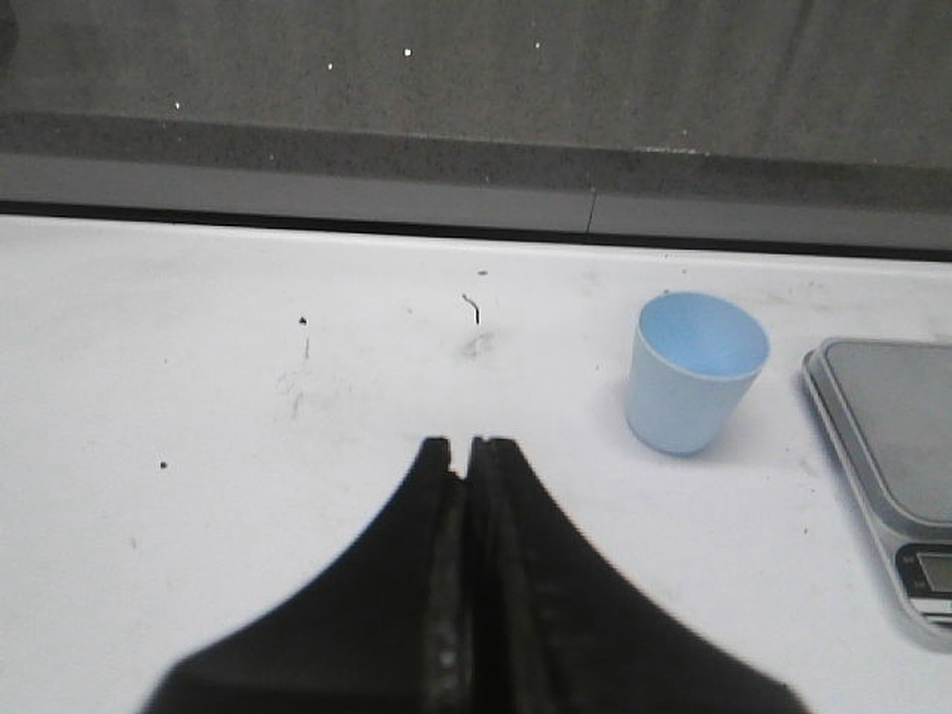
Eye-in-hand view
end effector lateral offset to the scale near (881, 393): Right by 25.5 centimetres.
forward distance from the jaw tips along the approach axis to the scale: 31.4 centimetres.
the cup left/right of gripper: Right.
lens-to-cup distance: 46.8 centimetres.
